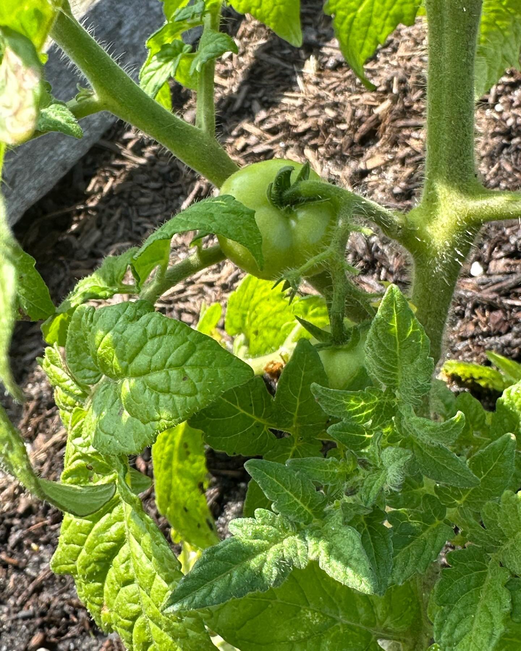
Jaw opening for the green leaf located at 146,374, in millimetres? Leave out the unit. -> 50
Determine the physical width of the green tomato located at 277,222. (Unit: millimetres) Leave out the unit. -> 47
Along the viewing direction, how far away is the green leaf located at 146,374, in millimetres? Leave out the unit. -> 377
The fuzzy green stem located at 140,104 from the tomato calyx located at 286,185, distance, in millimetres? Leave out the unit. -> 70
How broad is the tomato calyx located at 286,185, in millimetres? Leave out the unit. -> 21
